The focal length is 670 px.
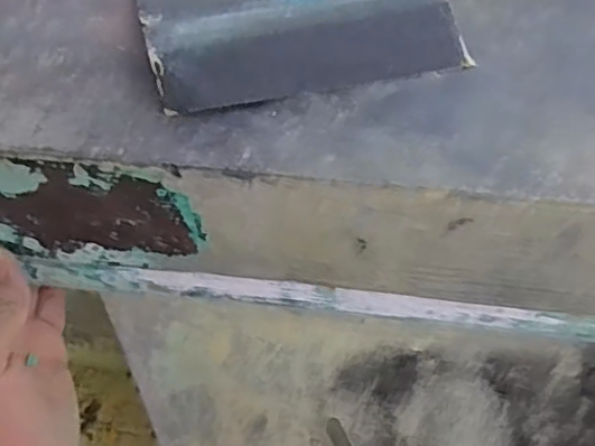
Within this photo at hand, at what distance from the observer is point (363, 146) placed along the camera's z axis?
0.277 metres

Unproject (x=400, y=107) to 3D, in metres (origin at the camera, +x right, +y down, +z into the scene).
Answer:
(0.046, -0.052, 0.297)

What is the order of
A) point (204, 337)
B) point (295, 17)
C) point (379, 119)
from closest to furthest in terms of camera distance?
1. point (379, 119)
2. point (295, 17)
3. point (204, 337)

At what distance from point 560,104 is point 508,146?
43 millimetres

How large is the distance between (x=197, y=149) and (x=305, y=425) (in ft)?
0.915

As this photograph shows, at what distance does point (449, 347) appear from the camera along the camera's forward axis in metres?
0.399

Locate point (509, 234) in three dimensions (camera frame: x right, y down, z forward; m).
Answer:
(0.086, 0.005, 0.267)

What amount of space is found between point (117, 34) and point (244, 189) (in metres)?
0.127

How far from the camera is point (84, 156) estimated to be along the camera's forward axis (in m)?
0.281

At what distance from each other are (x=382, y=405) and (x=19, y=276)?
0.823ft

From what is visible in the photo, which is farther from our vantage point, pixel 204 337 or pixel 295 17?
pixel 204 337

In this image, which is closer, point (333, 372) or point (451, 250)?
point (451, 250)

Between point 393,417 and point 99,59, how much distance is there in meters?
0.302

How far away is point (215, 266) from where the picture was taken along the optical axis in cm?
31.4

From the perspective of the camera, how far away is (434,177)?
262 mm

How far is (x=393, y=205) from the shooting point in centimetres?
26.6

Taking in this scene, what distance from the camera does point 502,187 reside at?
10.10 inches

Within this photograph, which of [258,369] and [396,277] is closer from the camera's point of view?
[396,277]

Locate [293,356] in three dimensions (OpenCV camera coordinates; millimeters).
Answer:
(-3, 87, 430)

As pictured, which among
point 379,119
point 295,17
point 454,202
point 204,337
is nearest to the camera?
point 454,202

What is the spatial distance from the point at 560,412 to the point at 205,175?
0.298m

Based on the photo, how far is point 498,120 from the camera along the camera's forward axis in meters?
0.290

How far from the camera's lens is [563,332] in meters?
0.314
